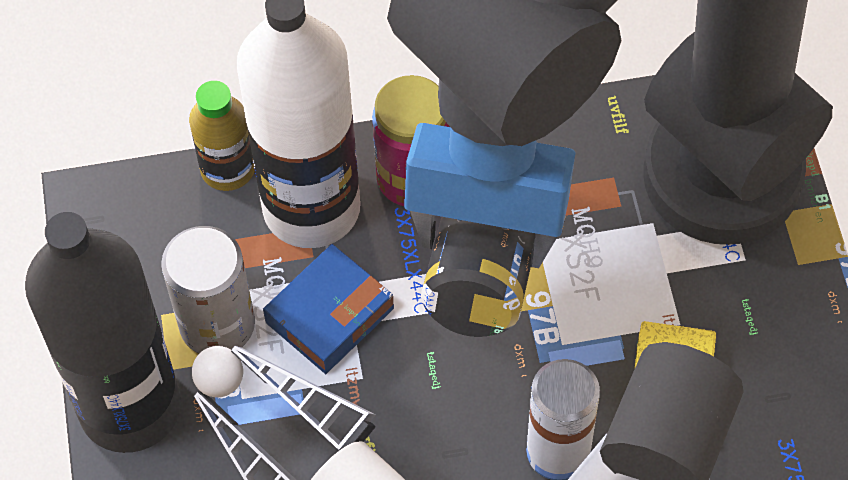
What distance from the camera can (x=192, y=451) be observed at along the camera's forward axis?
1660mm

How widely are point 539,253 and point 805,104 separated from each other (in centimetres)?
29.0

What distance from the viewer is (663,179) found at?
1737mm

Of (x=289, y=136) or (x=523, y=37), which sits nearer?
(x=523, y=37)

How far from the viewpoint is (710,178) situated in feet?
5.601

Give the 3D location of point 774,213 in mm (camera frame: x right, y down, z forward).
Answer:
(305, -23, 1721)

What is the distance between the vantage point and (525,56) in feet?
4.154

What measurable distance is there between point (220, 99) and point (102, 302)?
0.294 m

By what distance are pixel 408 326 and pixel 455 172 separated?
12.80 inches

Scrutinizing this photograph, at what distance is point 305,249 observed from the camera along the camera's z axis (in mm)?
1749

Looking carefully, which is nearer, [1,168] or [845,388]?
[845,388]

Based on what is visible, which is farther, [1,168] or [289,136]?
[1,168]

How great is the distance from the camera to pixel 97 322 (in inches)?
57.19

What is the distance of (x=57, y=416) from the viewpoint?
255.7 centimetres

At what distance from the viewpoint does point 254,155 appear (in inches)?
65.18

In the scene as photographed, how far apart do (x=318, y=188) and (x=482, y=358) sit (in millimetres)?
204

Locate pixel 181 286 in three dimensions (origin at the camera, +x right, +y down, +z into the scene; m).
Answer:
(-0.196, 0.038, 1.597)
